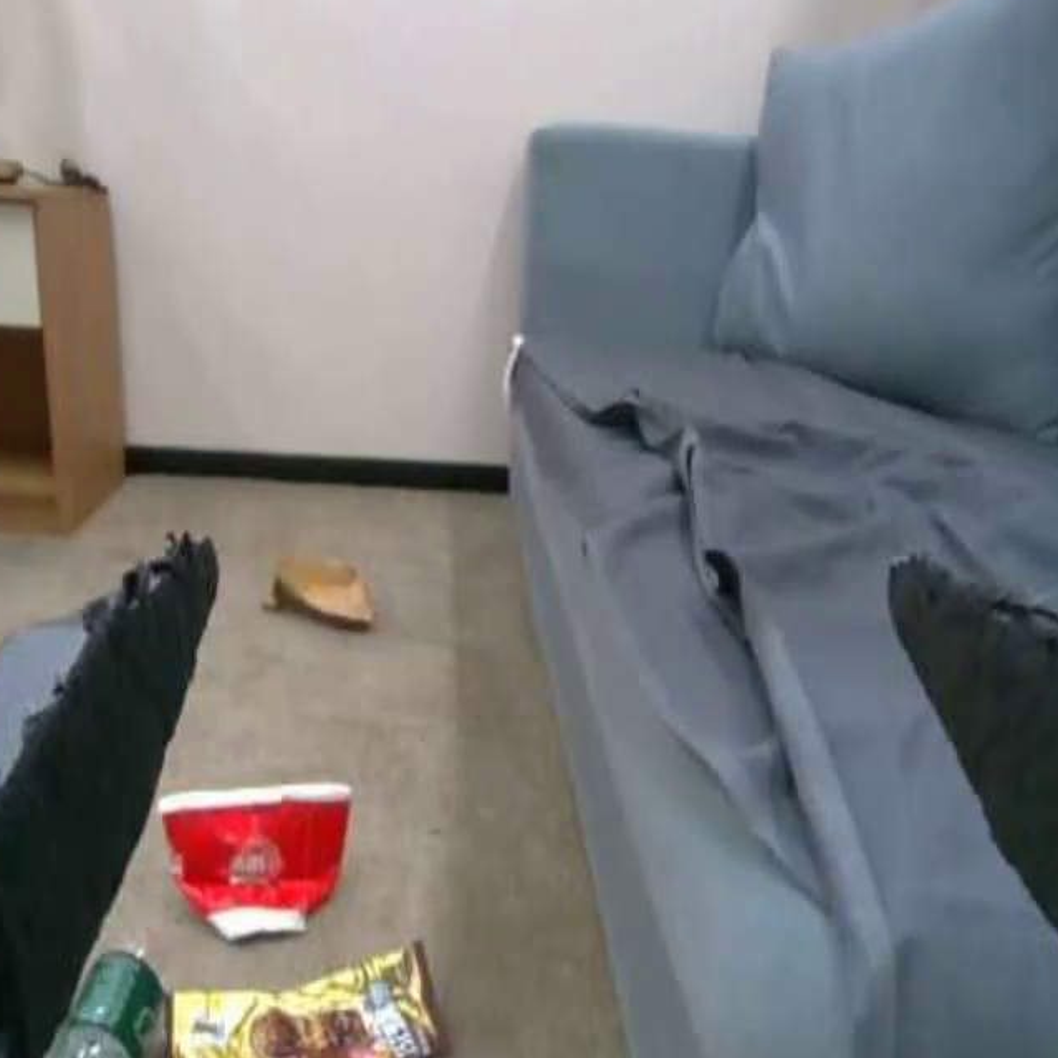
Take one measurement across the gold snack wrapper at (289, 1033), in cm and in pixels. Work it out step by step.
True size ≈ 20.6 cm
Endpoints: (173, 1057), (436, 1004)
Apparent size = √((436 - 173)² + (1057 - 1004)²) = 268 px
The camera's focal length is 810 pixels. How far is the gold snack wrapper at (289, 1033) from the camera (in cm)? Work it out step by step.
Depth = focal length · true size / apparent size = 810 · 20.6 / 268 = 62.3 cm
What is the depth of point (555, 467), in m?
0.874
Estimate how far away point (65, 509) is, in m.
1.427
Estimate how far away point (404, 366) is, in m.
1.725
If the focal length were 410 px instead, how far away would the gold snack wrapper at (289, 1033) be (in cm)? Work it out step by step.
Depth = focal length · true size / apparent size = 410 · 20.6 / 268 = 31.5 cm
